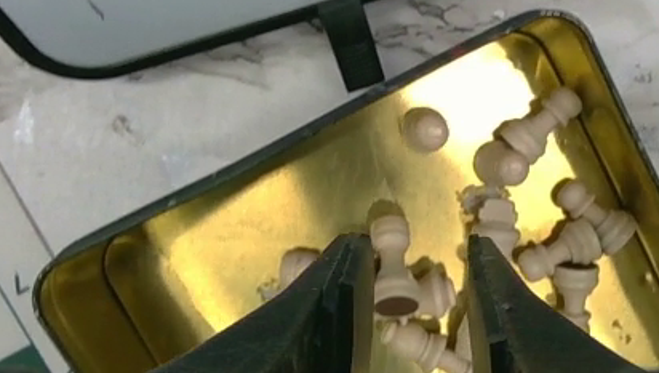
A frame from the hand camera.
What's the distance to pixel (x=394, y=104) from the camera position (inches)? Answer: 9.4 in
Tell me if pixel (x=176, y=320) is farther away than pixel (x=66, y=276). Answer: Yes
From the camera, how far is pixel (x=608, y=23) (inches)? Answer: 9.2 in
how far between pixel (x=111, y=72) and pixel (x=66, y=276)
(in inches) Answer: 2.4 in
From the camera, how far is pixel (x=111, y=72) (inches)? Answer: 8.8 in
Depth to pixel (x=247, y=274), please. (in inches) Answer: 9.7 in
